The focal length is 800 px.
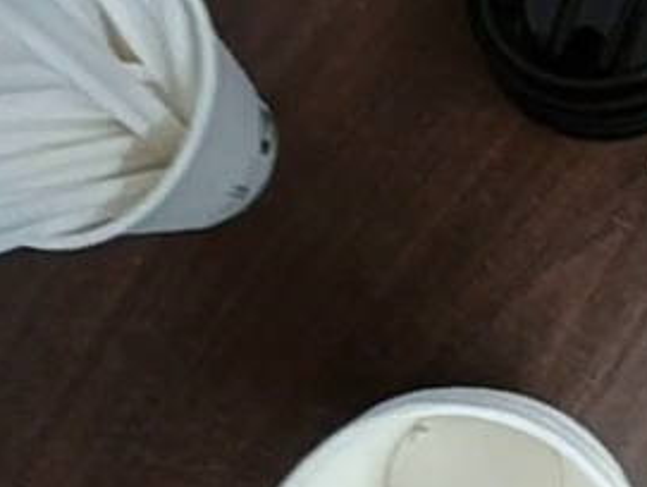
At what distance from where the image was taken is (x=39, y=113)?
21.3 cm

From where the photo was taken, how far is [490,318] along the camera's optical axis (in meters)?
0.30

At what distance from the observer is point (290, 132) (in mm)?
318

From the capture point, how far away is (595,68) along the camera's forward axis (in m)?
0.24

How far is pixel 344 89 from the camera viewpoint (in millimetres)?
314

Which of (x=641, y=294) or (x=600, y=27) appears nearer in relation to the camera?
(x=600, y=27)

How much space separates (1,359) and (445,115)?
0.723ft

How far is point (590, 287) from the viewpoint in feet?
0.95

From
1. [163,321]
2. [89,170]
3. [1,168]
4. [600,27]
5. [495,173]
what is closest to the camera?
[1,168]

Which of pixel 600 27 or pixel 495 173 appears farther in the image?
pixel 495 173

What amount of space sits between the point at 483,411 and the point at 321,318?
0.15 metres

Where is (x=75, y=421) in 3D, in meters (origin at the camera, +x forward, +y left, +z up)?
(0.334, 0.110, -0.074)

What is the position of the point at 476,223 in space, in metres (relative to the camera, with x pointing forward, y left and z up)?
(0.300, -0.058, 0.008)

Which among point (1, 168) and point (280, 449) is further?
point (280, 449)

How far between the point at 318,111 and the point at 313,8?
4.3 cm

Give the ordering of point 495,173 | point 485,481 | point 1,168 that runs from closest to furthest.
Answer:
1. point 1,168
2. point 485,481
3. point 495,173

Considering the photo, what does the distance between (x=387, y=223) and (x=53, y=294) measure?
149mm

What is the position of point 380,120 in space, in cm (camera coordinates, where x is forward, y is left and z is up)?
(31.0, -2.2, 4.8)

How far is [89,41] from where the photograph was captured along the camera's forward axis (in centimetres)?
20.8

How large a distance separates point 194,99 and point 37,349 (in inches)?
6.77

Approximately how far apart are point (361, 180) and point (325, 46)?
57 mm

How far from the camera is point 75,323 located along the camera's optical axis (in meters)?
0.34

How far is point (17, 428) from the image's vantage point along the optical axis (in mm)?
341
